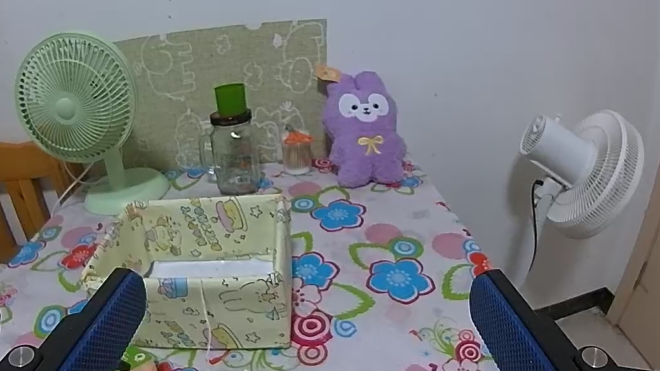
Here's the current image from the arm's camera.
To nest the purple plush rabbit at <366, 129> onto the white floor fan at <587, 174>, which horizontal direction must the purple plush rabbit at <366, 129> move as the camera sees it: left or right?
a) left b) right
b)
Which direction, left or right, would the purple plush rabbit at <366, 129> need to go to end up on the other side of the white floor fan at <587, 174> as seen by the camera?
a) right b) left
a)
